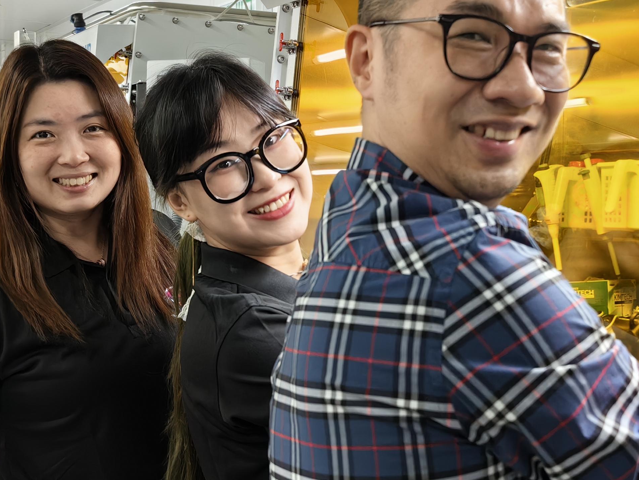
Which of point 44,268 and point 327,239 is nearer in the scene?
point 327,239

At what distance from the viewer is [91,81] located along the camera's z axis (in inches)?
73.4

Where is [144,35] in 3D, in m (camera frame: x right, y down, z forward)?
(-0.73, -0.85, 4.04)

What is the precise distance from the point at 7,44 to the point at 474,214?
36.4 feet

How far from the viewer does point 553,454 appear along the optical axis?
2.73 feet

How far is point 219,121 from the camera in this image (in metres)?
1.64

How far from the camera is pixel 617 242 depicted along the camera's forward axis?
6.48 ft

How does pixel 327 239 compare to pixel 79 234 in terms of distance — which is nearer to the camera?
pixel 327 239

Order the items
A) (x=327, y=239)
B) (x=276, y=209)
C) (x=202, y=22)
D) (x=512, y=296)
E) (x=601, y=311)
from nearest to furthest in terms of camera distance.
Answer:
(x=512, y=296) → (x=327, y=239) → (x=276, y=209) → (x=601, y=311) → (x=202, y=22)

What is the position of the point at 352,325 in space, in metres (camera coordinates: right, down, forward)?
(0.03, 0.08, 0.93)

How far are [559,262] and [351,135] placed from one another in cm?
84

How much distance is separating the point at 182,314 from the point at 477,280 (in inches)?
33.8

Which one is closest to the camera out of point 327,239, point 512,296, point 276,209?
point 512,296

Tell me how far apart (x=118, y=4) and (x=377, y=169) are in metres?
8.04

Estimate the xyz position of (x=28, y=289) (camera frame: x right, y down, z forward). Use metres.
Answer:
(-0.52, 0.09, 1.73)

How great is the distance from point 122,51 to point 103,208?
292cm

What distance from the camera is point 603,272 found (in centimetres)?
202

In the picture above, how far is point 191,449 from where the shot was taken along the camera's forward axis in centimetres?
161

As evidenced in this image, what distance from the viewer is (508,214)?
96 centimetres

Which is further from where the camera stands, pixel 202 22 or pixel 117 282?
pixel 202 22

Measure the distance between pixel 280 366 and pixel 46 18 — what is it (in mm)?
9335

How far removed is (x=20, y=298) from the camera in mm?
1720

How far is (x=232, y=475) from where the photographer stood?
1.43 metres
